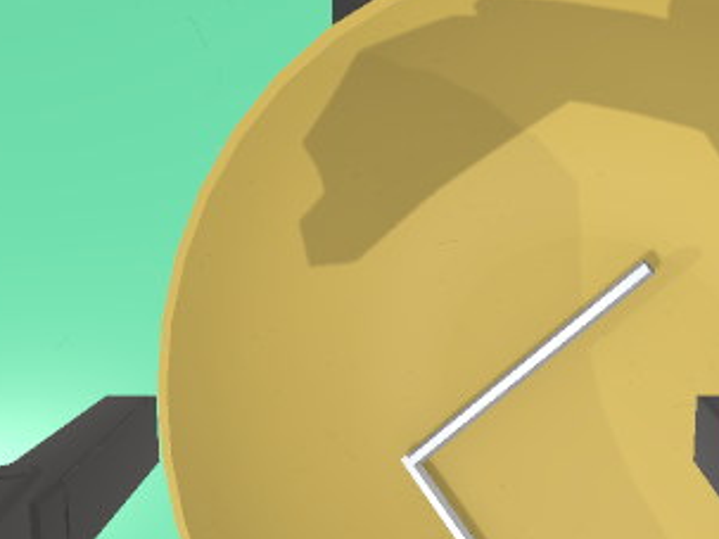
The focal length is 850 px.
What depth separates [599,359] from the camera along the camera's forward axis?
19.9cm

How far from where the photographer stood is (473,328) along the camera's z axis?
216 millimetres

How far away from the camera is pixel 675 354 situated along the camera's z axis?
19.0cm

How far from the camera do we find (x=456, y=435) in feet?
0.72

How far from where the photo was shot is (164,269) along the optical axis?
27.4 centimetres

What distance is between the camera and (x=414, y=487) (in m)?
0.23

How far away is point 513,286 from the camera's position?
0.687 feet

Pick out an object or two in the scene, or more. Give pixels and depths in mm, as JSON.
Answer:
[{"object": "bowl", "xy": [549, 191], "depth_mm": 202}, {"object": "hex key", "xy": [506, 388], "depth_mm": 206}]
